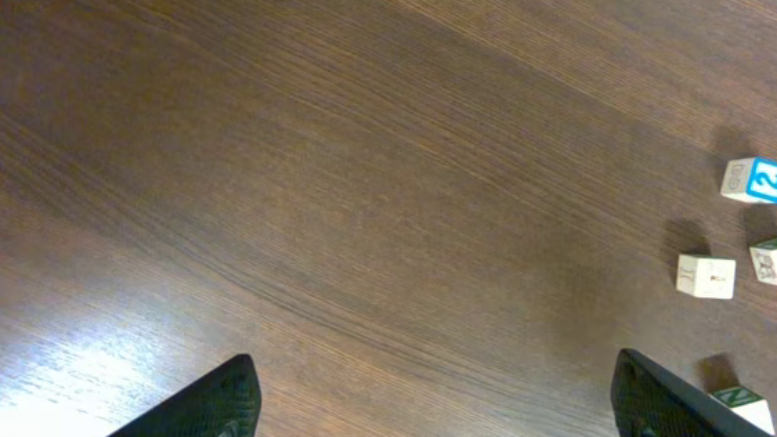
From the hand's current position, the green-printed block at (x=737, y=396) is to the right.
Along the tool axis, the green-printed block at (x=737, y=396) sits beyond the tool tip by 195mm.
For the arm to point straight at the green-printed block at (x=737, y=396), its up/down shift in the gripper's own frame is 220mm down.
